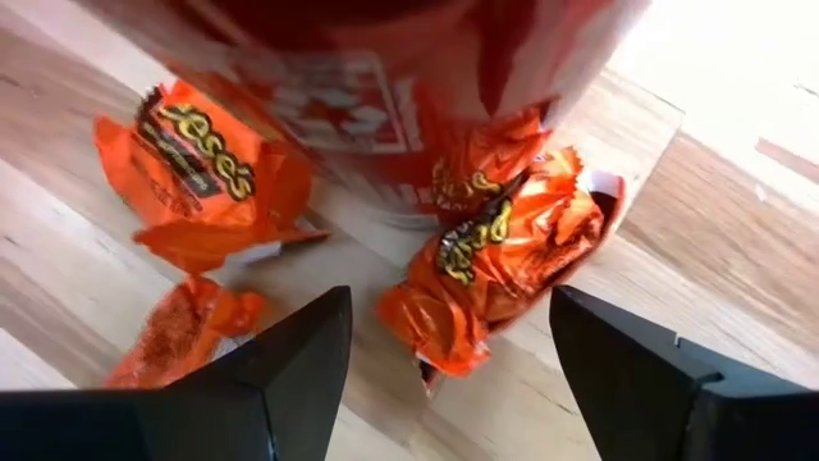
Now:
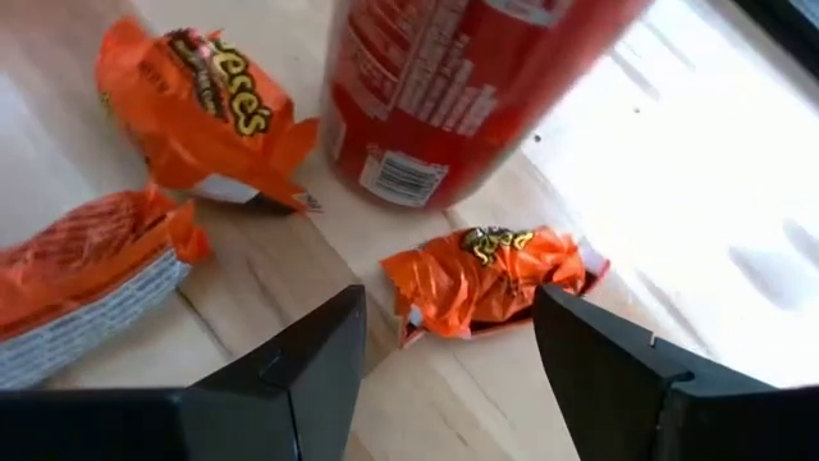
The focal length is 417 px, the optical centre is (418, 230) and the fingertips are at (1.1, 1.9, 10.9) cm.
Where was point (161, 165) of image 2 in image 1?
[185, 267]
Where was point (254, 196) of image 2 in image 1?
[280, 245]
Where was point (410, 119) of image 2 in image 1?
[359, 156]
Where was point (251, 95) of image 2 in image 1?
[226, 156]
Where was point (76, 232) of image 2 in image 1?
[160, 335]
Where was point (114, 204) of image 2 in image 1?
[174, 303]
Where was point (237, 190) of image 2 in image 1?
[262, 250]
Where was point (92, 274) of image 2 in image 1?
[183, 372]
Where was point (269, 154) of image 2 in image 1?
[265, 214]
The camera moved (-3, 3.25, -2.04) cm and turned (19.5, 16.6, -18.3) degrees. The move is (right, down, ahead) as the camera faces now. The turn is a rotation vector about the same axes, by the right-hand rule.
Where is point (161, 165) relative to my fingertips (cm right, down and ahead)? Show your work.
In image 1: (185, 267)
Lens distortion: small
Without the rotation = (185, 267) rotated by (-19.5, -16.6, 18.3) degrees = (-62, 320)
Parallax in x = -62 - 161 = -223 px
Pixels from centre = -62 - 418 = -480 px
Depth = (focal length * move right - pixels from centre * move ahead) / parallax = (417 * (-3) - (-480) * (-2.04)) / (-223) = (-1251 - 979.2) / (-223) = -2230.2 / (-223) = 10.0 cm
Right of the camera = (x - centre x) * depth / focal length = (161 - 418) * 10.0 / 417 = -6.2 cm
Down from the camera = (y - centre y) * depth / focal length = (165 - 230) * 10.0 / 417 = -1.6 cm
Offset = (right, down, depth) - fingertips = (-6.2, -1.6, 10.0) - (1.1, 1.9, 10.9) = (-7.3, -3.5, -0.9) cm
Would the fingertips close on that exact spot? no
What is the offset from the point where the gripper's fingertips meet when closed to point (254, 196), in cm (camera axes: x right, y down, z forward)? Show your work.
In image 1: (280, 245)
Lens distortion: small
Without the rotation = (280, 245) rotated by (-19.5, -16.6, 18.3) degrees = (92, 329)
Parallax in x = 92 - 254 = -162 px
Pixels from centre = 92 - 418 = -326 px
Depth = (focal length * move right - pixels from centre * move ahead) / parallax = (417 * (-3) - (-326) * (-2.04)) / (-162) = (-1251 - 665.04) / (-162) = -1916.04 / (-162) = 11.8 cm
Right of the camera = (x - centre x) * depth / focal length = (254 - 418) * 11.8 / 417 = -4.6 cm
Down from the camera = (y - centre y) * depth / focal length = (196 - 230) * 11.8 / 417 = -1.0 cm
Offset = (right, down, depth) - fingertips = (-4.6, -1.0, 11.8) - (1.1, 1.9, 10.9) = (-5.7, -2.9, 0.9) cm
Would the fingertips close on that exact spot? no
